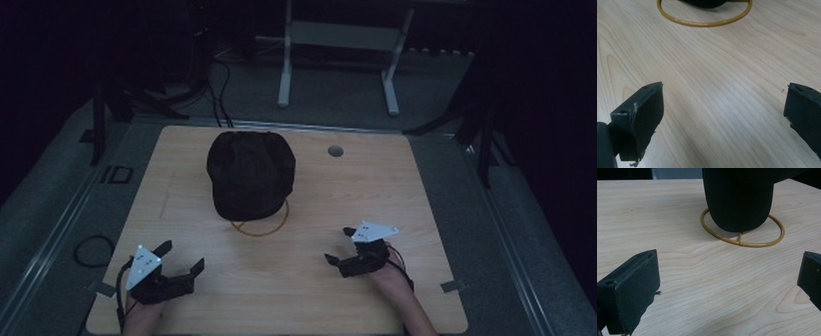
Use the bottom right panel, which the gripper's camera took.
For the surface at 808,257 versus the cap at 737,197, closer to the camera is the surface at 808,257.
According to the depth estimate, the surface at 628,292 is 66 mm from the camera.
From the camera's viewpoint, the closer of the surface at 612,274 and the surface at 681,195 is the surface at 612,274.
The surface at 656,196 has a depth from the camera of 361 mm.
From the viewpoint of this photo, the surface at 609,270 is 176 mm away.
